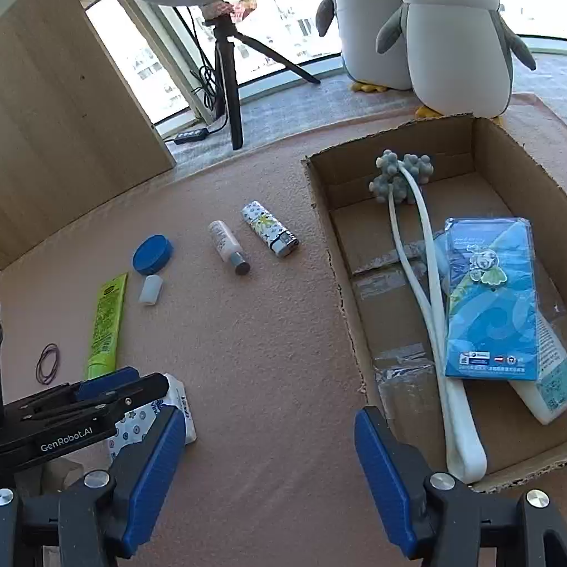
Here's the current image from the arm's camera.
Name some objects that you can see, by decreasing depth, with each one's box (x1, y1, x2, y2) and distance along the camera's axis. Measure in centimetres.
1. blue round lid: [132, 235, 172, 275], 36.4 cm
2. small white cap: [139, 274, 163, 306], 34.1 cm
3. green tube: [85, 273, 128, 380], 32.2 cm
4. small white bottle: [209, 220, 250, 275], 31.0 cm
5. blue packet: [445, 219, 538, 381], 16.4 cm
6. white long-handled massager: [370, 151, 487, 483], 15.0 cm

